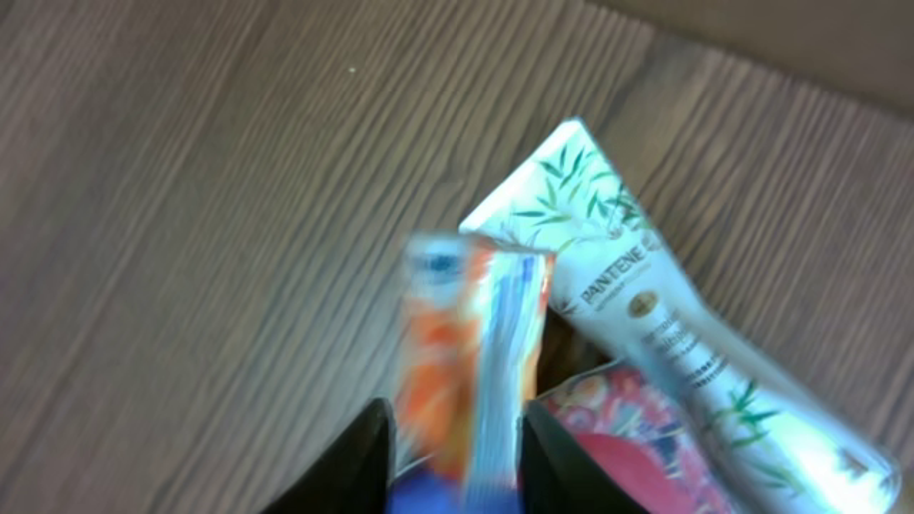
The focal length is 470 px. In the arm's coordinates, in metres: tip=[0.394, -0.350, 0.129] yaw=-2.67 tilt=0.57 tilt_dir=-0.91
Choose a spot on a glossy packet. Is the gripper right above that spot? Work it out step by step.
Glossy packet: pixel (807, 469)
Going straight down, the gripper lands at: (486, 361)
Gap right in the picture ≈ 0.114 m
Gap up in the picture ≈ -0.030 m
Picture right, in the arm's axes = (cos(yaw), sin(yaw)) = (cos(-2.67), sin(-2.67)) = (-0.891, -0.454)
Picture up, in the arm's axes = (-sin(yaw), cos(yaw)) = (0.454, -0.891)
Move = gap right · picture right + gap up · picture up = 0.114 · (-0.891, -0.454) + (-0.030) · (0.454, -0.891) = (-0.115, -0.025) m
New position = tip + move = (0.394, -0.350) + (-0.115, -0.025) = (0.279, -0.375) m
Distance to move = √((-0.115)² + (-0.025)²) = 0.118 m
Lined up (within 0.02 m)? 0.118 ≥ 0.02, so no
